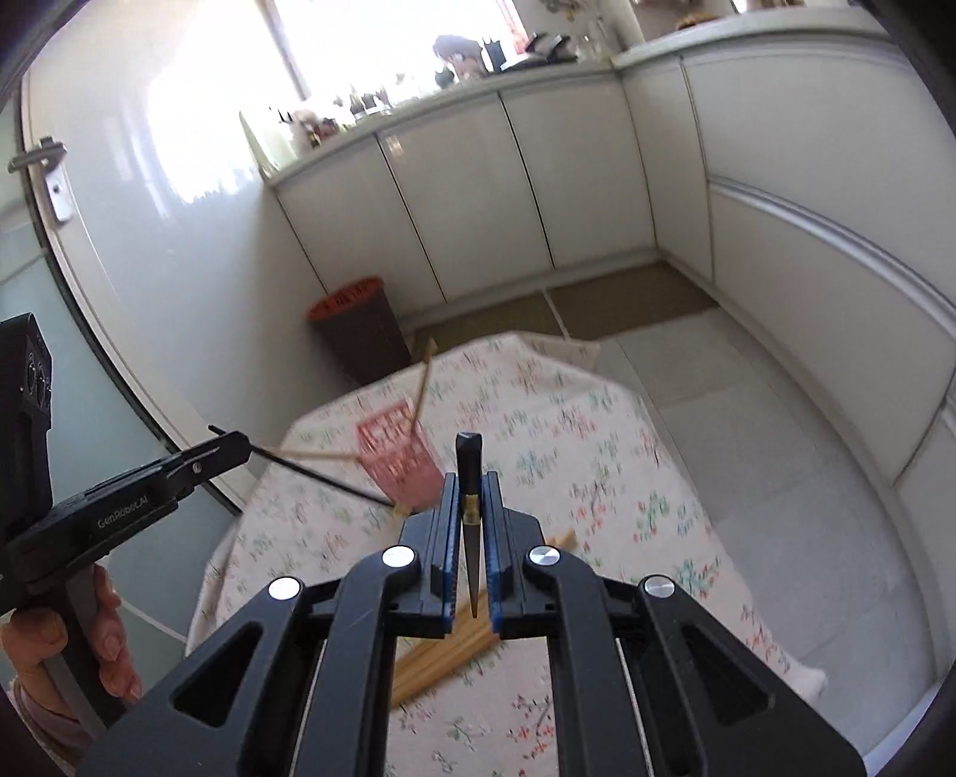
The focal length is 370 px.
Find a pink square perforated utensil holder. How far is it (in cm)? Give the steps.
Location: (396, 459)
Endpoints: (369, 475), (429, 446)
Size in pixels = sqrt((429 - 369)^2 + (475 - 446)^2) = 67 px
Real size ≈ 6.9 cm
Depth = focal length * real size / size in pixels = 370 * 6.9 / 67 = 38.1 cm
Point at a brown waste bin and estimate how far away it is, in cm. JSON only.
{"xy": [353, 319], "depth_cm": 101.6}
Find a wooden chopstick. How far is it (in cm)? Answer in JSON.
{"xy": [429, 662], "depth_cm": 27.0}
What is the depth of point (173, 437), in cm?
42.3
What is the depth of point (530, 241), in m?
1.160
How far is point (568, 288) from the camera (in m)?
1.254
